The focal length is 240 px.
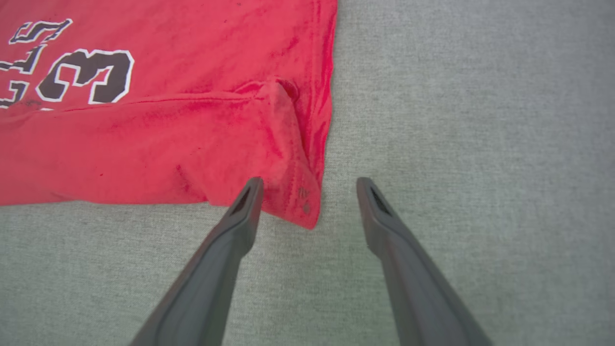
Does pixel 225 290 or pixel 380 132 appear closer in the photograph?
pixel 225 290

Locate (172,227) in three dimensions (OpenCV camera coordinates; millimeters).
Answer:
(-80, 35, 142)

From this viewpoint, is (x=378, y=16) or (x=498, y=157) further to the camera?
(x=378, y=16)

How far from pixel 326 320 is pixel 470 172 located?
0.118 meters

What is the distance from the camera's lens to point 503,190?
13.4 cm

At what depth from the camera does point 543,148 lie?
0.137 m

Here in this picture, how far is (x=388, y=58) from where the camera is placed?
0.517 feet

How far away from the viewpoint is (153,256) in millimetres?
140

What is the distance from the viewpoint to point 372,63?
6.20 inches

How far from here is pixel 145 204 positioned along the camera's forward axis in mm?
145

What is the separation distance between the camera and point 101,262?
14.3cm

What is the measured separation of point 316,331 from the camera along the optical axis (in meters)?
0.127

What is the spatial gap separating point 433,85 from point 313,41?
0.270ft

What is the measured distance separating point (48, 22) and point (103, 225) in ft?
0.638

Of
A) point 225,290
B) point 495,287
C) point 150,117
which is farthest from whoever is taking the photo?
point 150,117

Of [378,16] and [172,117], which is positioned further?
[378,16]

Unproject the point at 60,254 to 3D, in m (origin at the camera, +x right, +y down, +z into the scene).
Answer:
(-0.160, 0.055, 0.146)

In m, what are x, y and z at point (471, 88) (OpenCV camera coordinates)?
(0.106, -0.053, 0.148)

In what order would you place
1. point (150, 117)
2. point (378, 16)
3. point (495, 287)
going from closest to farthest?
point (495, 287)
point (150, 117)
point (378, 16)

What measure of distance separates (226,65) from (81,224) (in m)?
0.139

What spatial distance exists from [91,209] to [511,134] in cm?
26.8

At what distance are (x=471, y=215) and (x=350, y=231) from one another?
70mm

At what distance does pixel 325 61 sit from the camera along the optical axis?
15.0 cm
